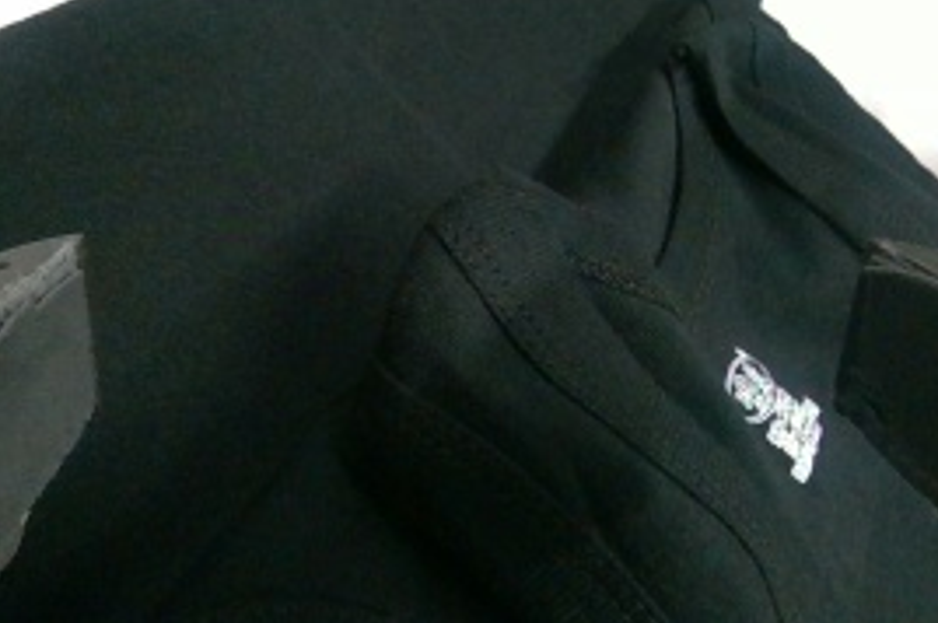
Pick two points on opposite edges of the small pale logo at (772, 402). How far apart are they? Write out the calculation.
Physical size ≈ 2.7 cm
Edges: (736, 361), (814, 451)
Size in pixels = sqrt((814 - 736)^2 + (451 - 361)^2) = 119 px
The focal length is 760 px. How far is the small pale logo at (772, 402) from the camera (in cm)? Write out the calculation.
Depth = focal length * physical size / size in pixels = 760 * 2.7 / 119 = 17.2 cm
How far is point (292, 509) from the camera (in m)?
0.12
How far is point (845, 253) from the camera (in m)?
0.22
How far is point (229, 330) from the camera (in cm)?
13.5
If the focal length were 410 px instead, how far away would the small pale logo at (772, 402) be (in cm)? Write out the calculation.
Depth = focal length * physical size / size in pixels = 410 * 2.7 / 119 = 9.3 cm
